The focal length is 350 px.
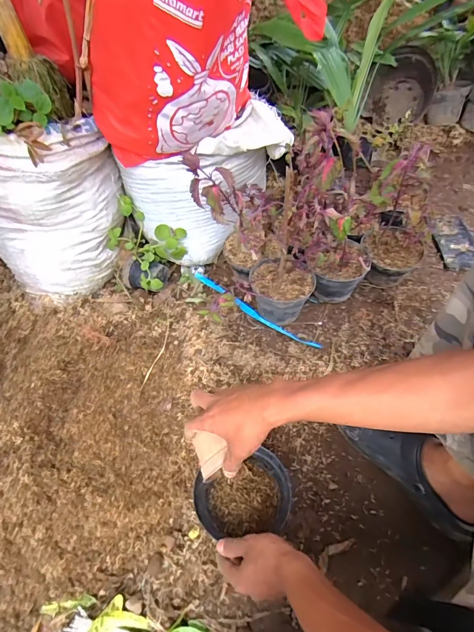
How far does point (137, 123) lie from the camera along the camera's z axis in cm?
63.7

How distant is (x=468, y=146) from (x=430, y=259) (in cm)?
58.2

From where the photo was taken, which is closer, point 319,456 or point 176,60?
point 176,60

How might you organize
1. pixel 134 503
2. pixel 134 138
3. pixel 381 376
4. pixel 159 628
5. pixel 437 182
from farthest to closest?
pixel 437 182
pixel 134 138
pixel 134 503
pixel 159 628
pixel 381 376

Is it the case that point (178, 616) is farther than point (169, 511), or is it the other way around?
point (169, 511)

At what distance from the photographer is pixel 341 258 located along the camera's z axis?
828mm

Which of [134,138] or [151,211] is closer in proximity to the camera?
[134,138]

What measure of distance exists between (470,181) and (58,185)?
3.854ft

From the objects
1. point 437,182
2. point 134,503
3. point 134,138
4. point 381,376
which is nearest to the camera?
point 381,376

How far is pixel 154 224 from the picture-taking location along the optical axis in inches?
34.00

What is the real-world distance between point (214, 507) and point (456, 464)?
0.36 m

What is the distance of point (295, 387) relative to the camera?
39.5cm

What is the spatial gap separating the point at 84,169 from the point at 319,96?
86.6 cm

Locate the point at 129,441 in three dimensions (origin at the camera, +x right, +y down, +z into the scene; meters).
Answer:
(-0.201, 0.234, 0.653)

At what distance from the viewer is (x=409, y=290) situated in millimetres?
885

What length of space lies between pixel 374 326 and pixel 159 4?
0.70 m

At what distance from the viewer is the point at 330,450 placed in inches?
24.98

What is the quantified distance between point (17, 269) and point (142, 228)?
0.998 ft

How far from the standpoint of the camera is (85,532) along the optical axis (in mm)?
572

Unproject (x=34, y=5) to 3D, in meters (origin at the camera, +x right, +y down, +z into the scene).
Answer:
(-0.352, -0.540, 0.609)

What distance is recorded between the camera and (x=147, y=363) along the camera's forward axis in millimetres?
774

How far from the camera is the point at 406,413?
33.8cm

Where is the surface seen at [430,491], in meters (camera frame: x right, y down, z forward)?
(0.286, 0.261, 0.519)
